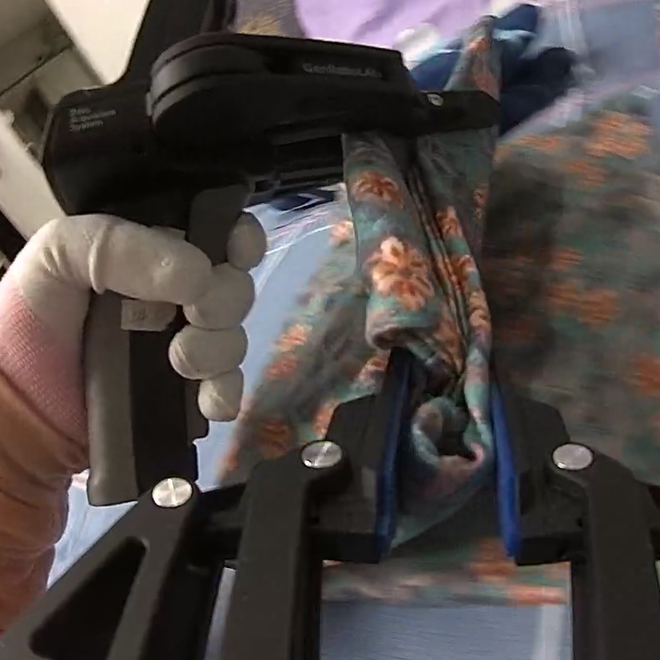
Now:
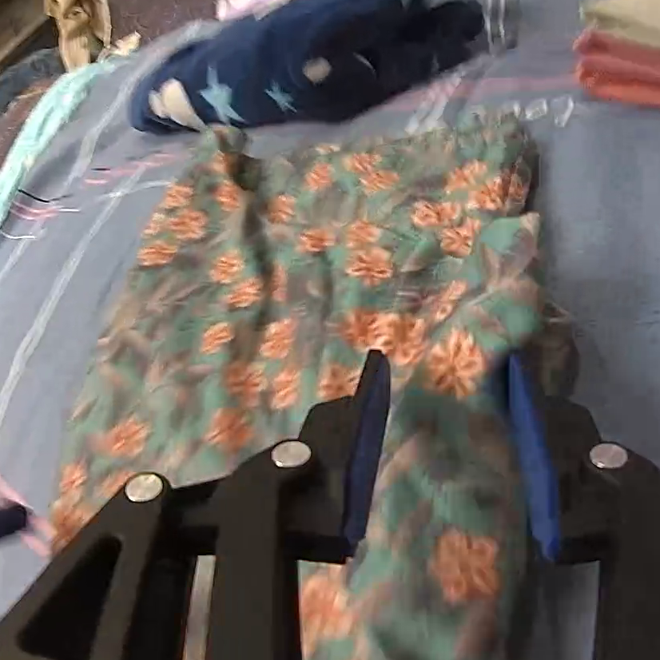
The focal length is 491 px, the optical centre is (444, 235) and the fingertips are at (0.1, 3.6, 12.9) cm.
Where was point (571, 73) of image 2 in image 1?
out of view
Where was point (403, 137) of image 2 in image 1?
[554, 129]
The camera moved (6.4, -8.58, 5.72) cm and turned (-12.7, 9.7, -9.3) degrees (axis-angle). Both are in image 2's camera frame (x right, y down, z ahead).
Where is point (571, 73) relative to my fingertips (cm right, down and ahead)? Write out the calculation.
Match in image 1: out of view, so can't triangulate
Depth ≈ 30.2 cm
Right of the camera ≈ 8.4 cm
Down from the camera ≈ -10.7 cm
Offset = (right, down, depth) − fingertips = (8.4, -10.7, 30.2) − (0.1, 3.6, 12.9) = (8.3, -14.3, 17.3) cm
Between the fingers? no
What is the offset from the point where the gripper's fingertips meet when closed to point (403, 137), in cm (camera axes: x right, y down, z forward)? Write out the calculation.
Match in image 1: (554, 129)
Lens distortion: small
Corrected for the turn = (554, 129) rotated by (12.7, -9.7, 9.3) degrees = (499, 26)
Shift in y = 26 − 137 = -111 px
Pixels from centre = 26 − 235 = -209 px
Depth = (focal length × move down − pixels from centre × move ahead) ÷ shift = (491 × (-8.58) − (-209) × 5.72) ÷ (-111) = (-4212.78 − (-1195.48)) ÷ (-111) = -3017.3 ÷ (-111) = 27.2 cm
Right of the camera = (x − centre x) × depth ÷ focal length = (403 − 444) × 27.2 ÷ 491 = -2.3 cm
Down from the camera = (y − centre y) × depth ÷ focal length = (137 − 235) × 27.2 ÷ 491 = -5.4 cm
Offset = (right, down, depth) − fingertips = (-2.3, -5.4, 27.2) − (0.1, 3.6, 12.9) = (-2.4, -9.0, 14.3) cm
Between the fingers? no
